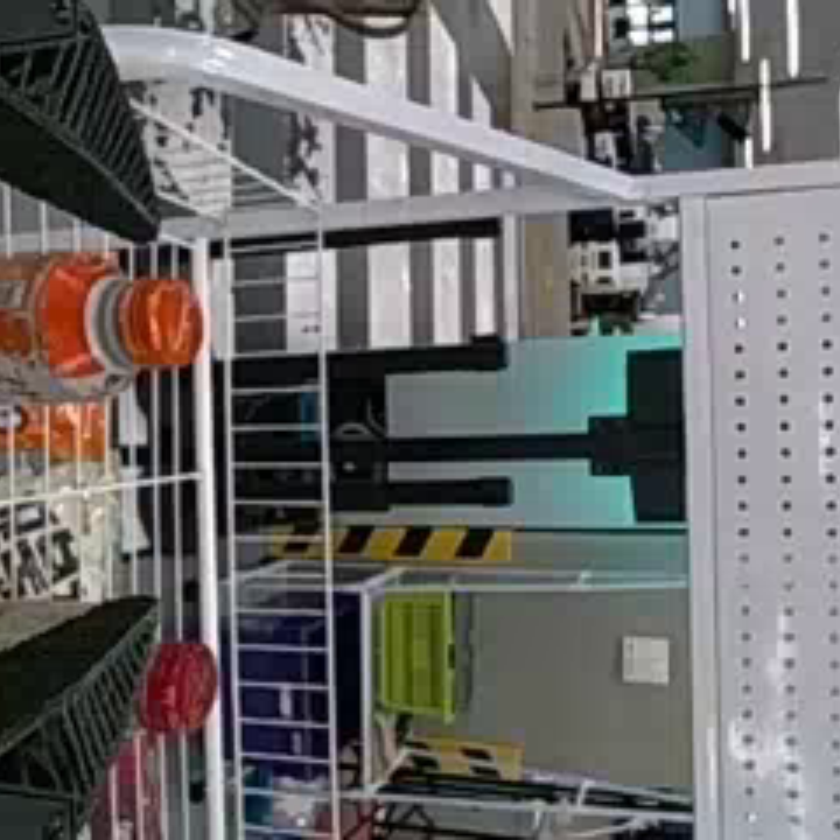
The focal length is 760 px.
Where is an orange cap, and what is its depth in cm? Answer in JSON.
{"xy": [162, 327], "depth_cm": 30.8}
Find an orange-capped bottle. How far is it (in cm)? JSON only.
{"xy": [15, 330], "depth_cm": 29.9}
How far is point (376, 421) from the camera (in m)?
2.33
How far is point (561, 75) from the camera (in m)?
7.01
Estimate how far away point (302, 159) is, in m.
2.61
